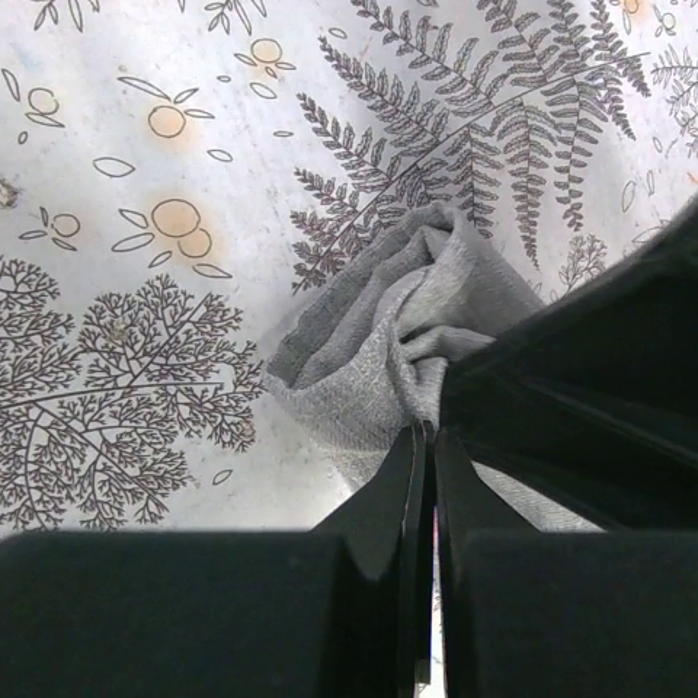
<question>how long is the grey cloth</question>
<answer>2.8 inches</answer>
